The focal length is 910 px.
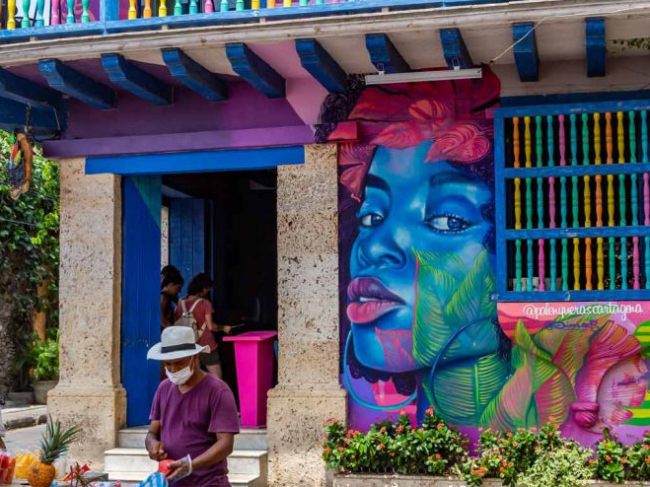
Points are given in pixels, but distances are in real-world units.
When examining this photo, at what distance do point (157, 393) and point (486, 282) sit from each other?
13.4ft

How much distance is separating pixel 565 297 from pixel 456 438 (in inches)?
65.1

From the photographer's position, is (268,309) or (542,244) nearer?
(542,244)

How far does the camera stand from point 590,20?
24.8 feet

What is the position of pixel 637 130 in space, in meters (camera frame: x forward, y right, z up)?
(8.28, 2.88, 1.04)

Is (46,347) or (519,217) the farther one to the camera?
(46,347)

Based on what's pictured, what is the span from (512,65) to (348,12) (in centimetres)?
173

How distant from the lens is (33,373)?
66.0ft

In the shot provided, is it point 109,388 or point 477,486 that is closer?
point 477,486

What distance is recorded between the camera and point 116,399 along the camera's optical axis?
31.8 ft

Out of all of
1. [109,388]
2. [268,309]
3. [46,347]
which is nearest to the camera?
[109,388]

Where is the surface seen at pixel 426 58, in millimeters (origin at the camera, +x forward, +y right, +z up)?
(8640, 964, 1752)

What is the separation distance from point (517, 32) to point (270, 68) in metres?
2.49

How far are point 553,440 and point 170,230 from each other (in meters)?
6.90

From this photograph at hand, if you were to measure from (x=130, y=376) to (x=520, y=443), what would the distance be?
4328 mm

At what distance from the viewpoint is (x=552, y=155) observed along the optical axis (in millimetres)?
8354

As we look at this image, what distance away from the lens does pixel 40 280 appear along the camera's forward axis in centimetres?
2035

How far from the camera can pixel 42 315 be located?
2143cm

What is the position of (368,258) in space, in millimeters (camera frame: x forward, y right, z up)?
(9059, 433, -152)

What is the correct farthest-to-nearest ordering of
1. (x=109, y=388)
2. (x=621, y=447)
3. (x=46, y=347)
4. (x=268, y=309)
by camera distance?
(x=46, y=347), (x=268, y=309), (x=109, y=388), (x=621, y=447)

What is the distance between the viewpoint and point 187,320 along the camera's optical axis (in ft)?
34.2

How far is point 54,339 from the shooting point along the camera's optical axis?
21.4 m

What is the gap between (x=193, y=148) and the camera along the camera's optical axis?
9650 mm
